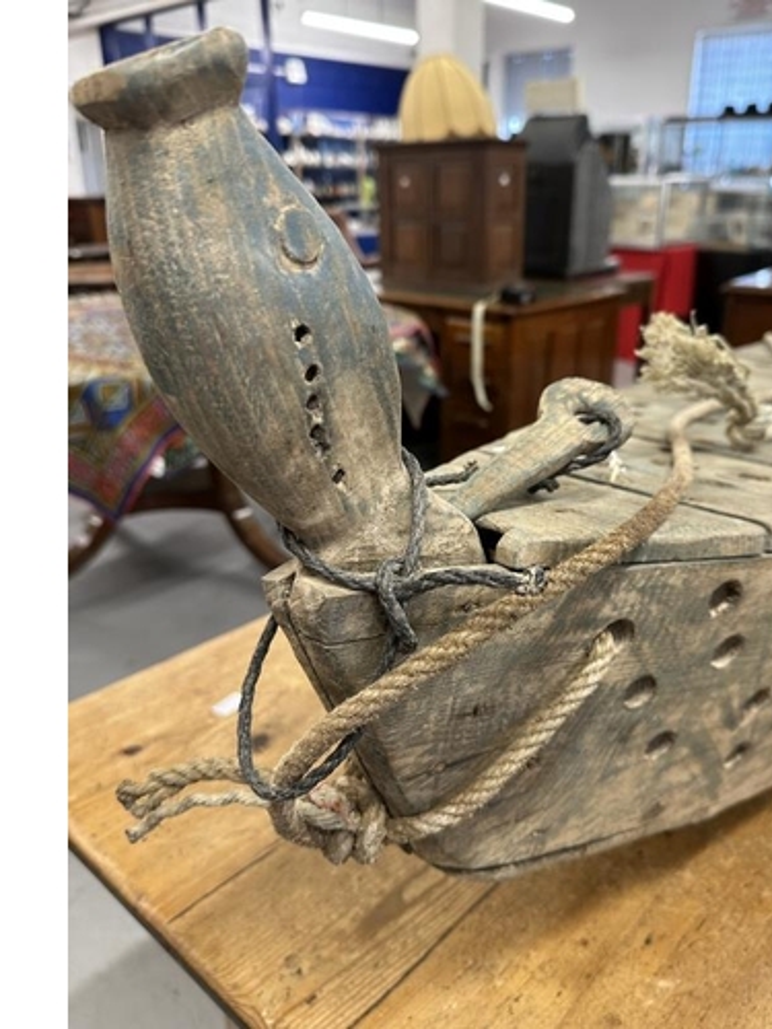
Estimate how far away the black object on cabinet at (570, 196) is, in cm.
177.9
